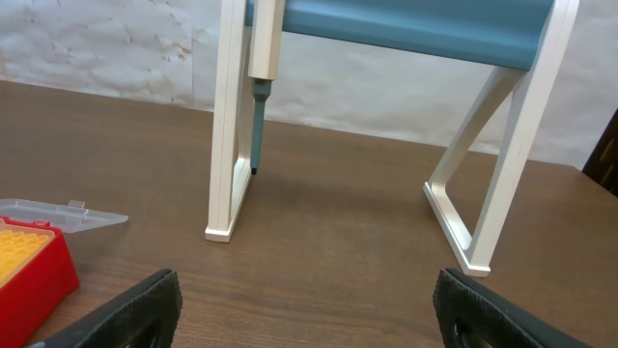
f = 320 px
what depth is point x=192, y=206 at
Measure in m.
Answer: 0.375 metres from the camera.
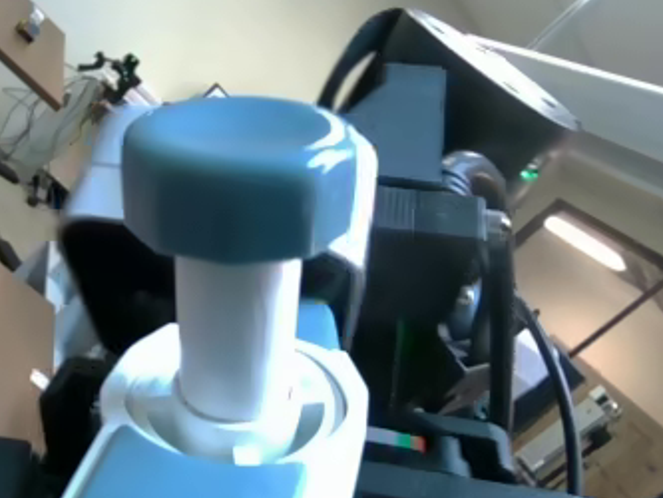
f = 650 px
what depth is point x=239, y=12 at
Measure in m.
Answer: 3.568 metres from the camera.
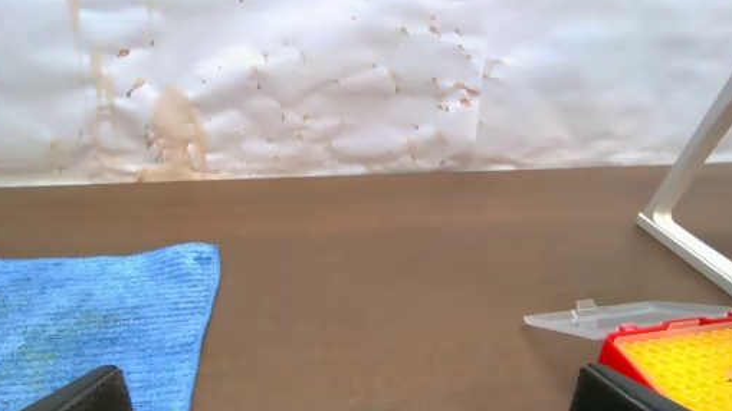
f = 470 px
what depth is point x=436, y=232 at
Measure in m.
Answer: 0.505 metres from the camera.
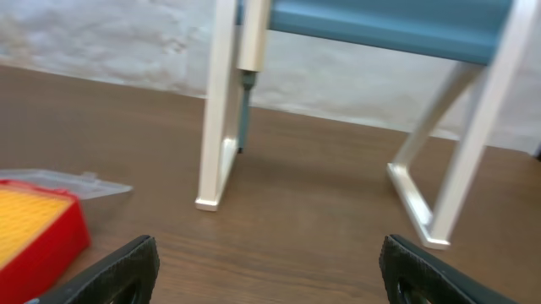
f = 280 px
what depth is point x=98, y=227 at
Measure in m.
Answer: 0.294 metres from the camera.
